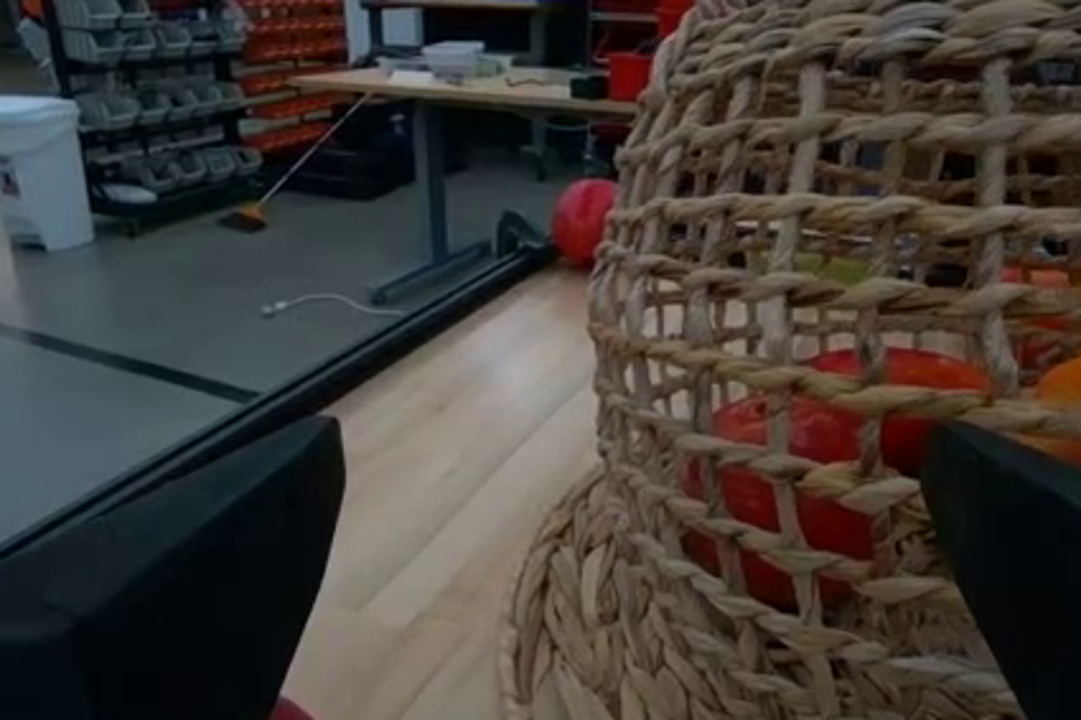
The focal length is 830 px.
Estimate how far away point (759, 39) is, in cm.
18.7
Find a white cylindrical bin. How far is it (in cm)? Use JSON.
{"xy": [24, 125], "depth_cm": 286.6}
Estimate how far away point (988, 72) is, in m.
0.15
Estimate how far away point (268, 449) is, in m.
0.09
